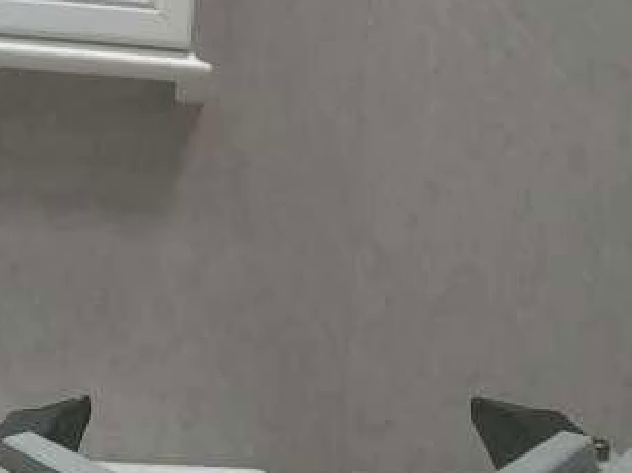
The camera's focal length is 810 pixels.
What distance is there between the spot at pixel (511,42) and the spot at pixel (260,126)? I need it in centimetres.
Roughly 28.3 centimeters.

Depth of the spot at pixel (350,194) from the viewer? I need it in centimetres.
Roughly 82.9 centimeters.

How far is it from the spot at pixel (246,266) over to the spot at pixel (350,194)? I need it in centimetres.
Roughly 13.0 centimeters.

How far is the spot at pixel (577,132) located from the spot at pixel (357,87)? I need it in centimetres.
Roughly 24.1 centimeters.

Report the depth value at the spot at pixel (246,266). I need it in centimetres.
Roughly 80.6 centimeters.

What's the distance to the spot at pixel (511,42) from the camera position? I need it in centimetres.
Roughly 86.5 centimeters.

